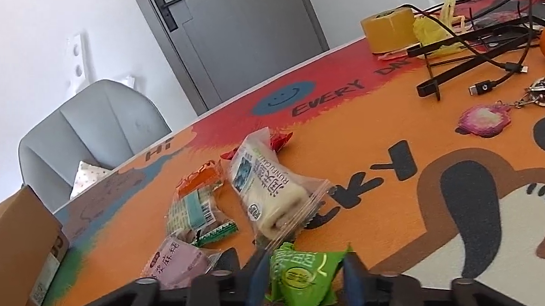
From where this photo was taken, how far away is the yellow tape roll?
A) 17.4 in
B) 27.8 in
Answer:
A
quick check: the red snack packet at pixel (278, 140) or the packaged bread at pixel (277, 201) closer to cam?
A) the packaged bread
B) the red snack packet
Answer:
A
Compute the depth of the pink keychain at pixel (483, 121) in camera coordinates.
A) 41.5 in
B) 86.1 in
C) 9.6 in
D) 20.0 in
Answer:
C
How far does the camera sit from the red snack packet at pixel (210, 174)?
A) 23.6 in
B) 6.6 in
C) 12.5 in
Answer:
C
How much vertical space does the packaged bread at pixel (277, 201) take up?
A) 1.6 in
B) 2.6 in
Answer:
A
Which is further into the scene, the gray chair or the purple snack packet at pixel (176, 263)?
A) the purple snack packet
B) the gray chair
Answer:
B
